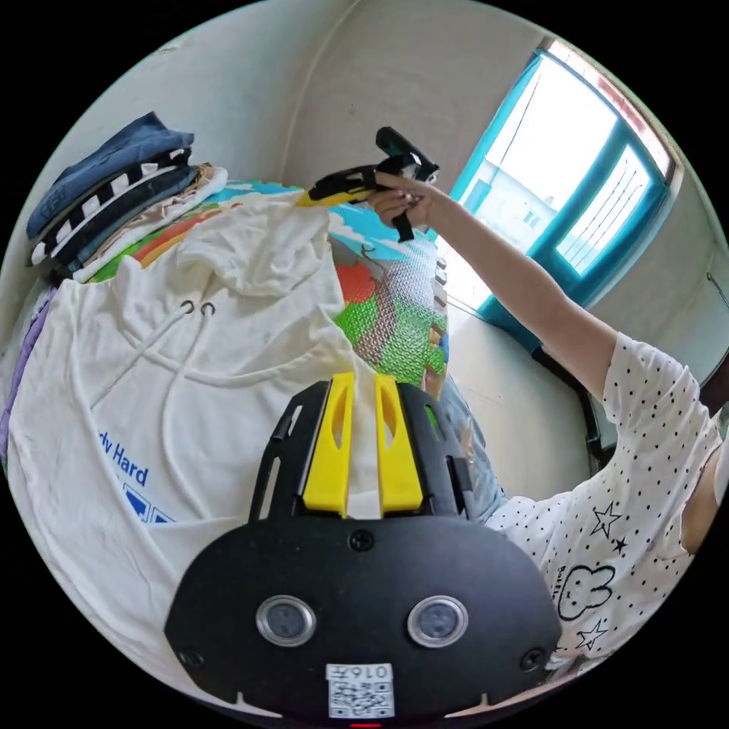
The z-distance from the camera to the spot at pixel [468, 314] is 167.7 centimeters.
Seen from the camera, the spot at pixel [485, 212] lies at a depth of 110.2 centimeters.
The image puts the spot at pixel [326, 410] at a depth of 9.4 centimeters.
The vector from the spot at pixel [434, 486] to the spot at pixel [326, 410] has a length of 5.5 centimeters.
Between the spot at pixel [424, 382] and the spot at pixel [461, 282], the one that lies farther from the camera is the spot at pixel [461, 282].
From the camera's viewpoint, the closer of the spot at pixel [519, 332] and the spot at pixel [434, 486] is the spot at pixel [434, 486].
